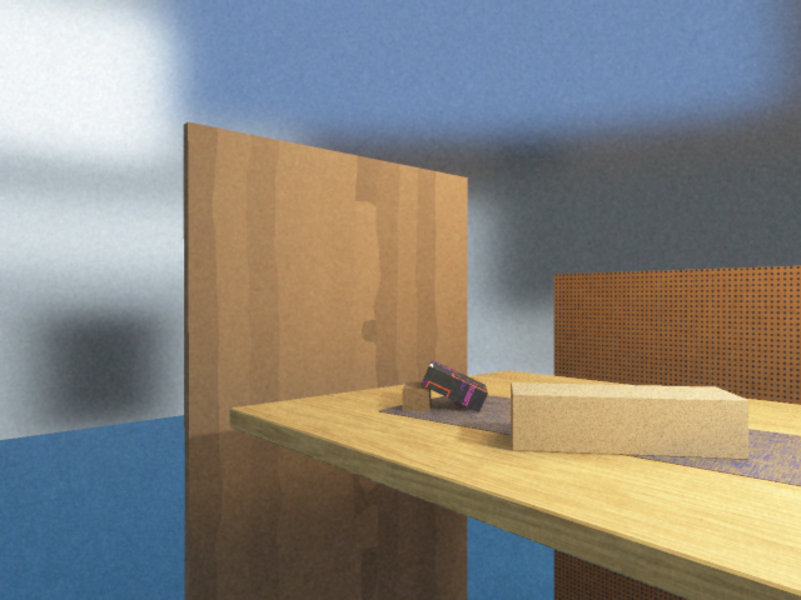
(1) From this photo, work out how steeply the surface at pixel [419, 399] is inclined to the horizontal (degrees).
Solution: 90
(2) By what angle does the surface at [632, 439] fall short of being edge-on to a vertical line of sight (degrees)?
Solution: 0
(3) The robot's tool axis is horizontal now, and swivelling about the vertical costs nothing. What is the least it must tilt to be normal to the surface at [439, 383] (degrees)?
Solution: 0
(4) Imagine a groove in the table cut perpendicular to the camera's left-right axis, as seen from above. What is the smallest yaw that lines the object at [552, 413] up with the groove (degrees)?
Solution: 81
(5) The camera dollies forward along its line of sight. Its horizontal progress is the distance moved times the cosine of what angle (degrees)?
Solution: 0
